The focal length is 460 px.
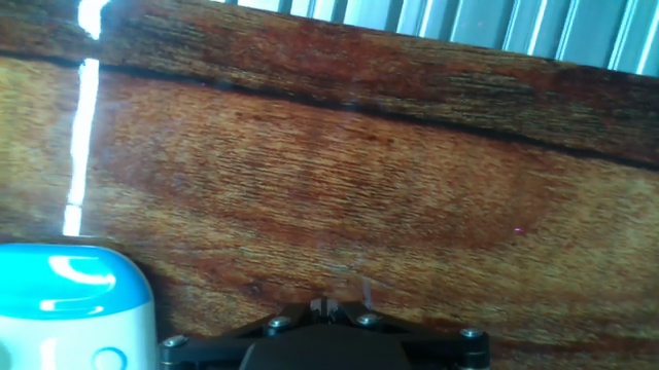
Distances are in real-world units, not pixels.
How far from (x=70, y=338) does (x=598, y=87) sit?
44.0 centimetres

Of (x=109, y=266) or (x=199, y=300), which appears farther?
(x=199, y=300)

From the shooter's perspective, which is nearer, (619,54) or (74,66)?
(619,54)

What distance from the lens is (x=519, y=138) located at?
0.349m

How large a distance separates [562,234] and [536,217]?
0.079ft

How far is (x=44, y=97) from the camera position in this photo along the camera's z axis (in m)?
0.364

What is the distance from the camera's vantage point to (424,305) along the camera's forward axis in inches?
14.70

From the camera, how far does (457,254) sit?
0.366 m

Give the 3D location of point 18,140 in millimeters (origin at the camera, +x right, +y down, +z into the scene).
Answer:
(-250, -32, 371)

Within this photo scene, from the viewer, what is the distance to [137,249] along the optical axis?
382mm

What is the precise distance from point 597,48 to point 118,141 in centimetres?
36.6

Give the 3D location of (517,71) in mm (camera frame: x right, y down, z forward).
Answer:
(135, -80, 341)

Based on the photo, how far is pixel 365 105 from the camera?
35.2 cm

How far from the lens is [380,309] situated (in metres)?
0.375

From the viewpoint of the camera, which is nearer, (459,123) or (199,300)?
(459,123)

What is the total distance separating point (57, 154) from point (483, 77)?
1.102ft

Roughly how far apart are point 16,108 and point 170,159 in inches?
5.00

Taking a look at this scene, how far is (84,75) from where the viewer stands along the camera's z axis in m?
0.359

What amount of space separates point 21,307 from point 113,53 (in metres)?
0.210

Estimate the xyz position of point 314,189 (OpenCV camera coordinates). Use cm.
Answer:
(-1.4, 0.7, 36.5)

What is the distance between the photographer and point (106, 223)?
38.0cm
